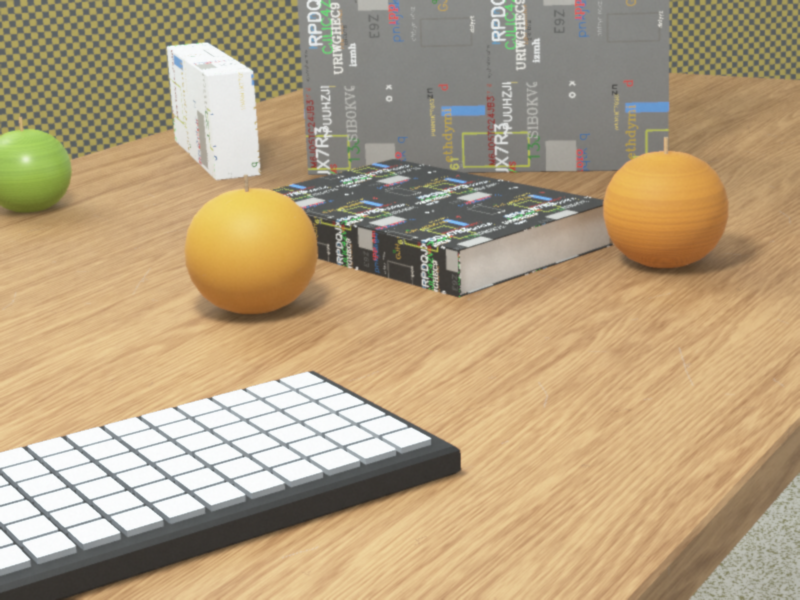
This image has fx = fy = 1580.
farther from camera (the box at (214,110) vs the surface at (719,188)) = the box at (214,110)
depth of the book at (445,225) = 3 feet
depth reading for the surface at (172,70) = 5 feet
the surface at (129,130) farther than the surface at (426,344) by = 11 feet
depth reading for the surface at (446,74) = 4 feet
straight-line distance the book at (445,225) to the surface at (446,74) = 1 foot
